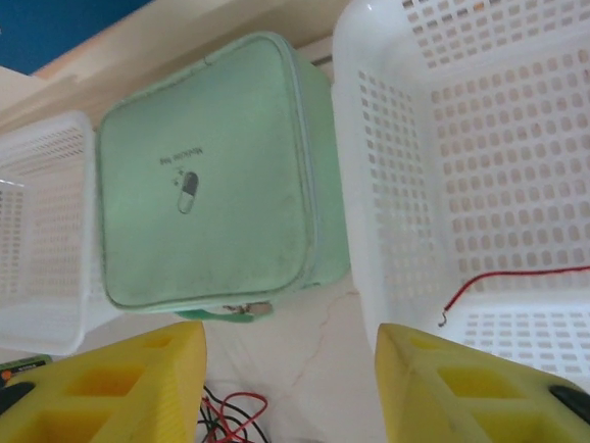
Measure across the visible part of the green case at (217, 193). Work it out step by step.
Real size ≈ 24.1 cm
Opposite edges: (203, 59), (231, 320)
Size in the image = √((231 - 203)² + (320 - 59)²) = 262 px
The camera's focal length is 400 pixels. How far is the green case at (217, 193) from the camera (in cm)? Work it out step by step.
Distance from the camera = focal length × real size / size in the image = 400 × 24.1 / 262 = 36.8 cm
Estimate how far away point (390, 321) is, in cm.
25.4
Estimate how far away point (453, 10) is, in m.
0.281
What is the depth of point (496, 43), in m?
0.306
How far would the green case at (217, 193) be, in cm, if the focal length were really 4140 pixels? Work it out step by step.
Distance from the camera = focal length × real size / size in the image = 4140 × 24.1 / 262 = 380.8 cm
